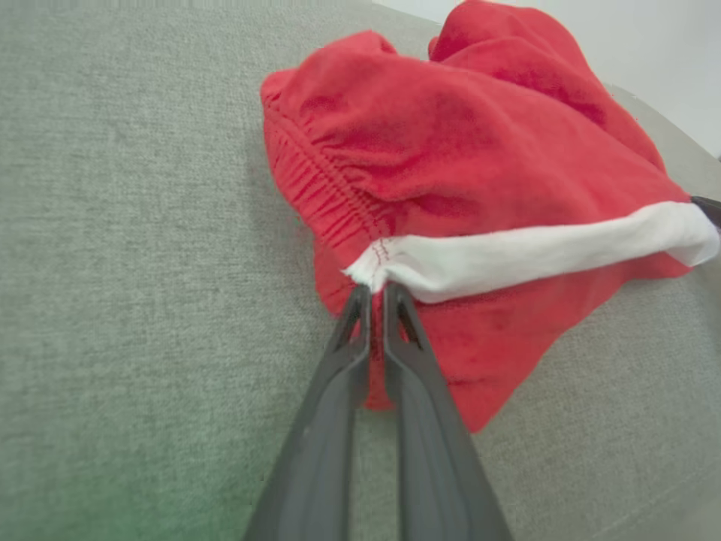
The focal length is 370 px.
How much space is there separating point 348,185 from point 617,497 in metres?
0.136

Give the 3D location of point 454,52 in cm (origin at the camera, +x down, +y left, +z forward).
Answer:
(-8.9, -3.8, 14.5)

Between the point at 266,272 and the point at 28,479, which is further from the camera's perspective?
the point at 266,272

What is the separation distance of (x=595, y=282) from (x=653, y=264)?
5.5 centimetres

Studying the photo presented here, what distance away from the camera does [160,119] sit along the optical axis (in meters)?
0.128

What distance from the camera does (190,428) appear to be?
0.273 feet

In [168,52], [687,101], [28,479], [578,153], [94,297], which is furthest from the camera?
[687,101]

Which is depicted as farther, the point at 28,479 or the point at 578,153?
the point at 578,153

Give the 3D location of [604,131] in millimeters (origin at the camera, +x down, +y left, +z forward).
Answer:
(-57, -99, 143)

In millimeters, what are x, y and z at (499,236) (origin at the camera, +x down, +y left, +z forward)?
(-10, -41, 106)

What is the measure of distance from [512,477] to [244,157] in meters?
0.136

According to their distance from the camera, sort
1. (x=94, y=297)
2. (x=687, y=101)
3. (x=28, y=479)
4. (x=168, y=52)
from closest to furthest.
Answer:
(x=28, y=479)
(x=94, y=297)
(x=168, y=52)
(x=687, y=101)

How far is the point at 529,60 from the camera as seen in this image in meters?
0.134

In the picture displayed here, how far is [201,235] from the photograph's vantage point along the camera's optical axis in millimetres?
108

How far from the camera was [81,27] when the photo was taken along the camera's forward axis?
14.3cm

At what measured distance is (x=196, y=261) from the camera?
0.104 metres

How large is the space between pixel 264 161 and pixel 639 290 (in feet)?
0.604

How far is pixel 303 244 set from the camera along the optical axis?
11.9 cm

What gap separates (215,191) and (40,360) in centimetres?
6.4

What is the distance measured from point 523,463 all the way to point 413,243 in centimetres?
7.7

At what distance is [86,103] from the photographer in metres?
0.121

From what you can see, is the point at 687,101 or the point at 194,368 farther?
the point at 687,101

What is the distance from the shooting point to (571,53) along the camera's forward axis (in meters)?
0.159
